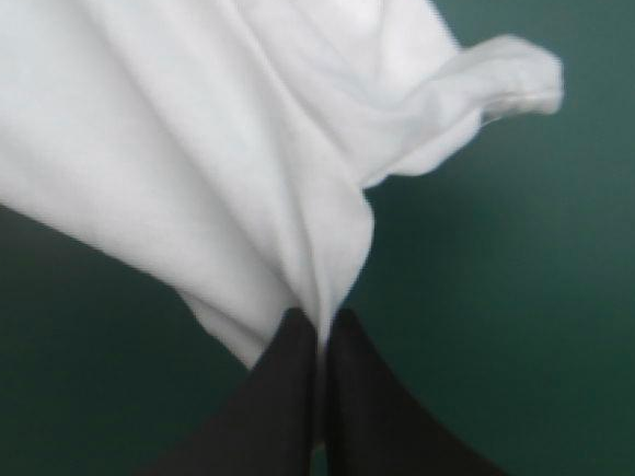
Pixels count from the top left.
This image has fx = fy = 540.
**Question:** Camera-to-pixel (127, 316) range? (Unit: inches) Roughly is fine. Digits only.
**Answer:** 8

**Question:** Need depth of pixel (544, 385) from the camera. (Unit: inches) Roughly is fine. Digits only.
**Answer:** 7

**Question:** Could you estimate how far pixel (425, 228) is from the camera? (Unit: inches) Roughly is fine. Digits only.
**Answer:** 7

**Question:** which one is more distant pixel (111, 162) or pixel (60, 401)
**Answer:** pixel (60, 401)

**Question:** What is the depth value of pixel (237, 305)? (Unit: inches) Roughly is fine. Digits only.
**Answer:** 6

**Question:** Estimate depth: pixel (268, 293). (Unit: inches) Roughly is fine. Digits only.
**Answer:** 6

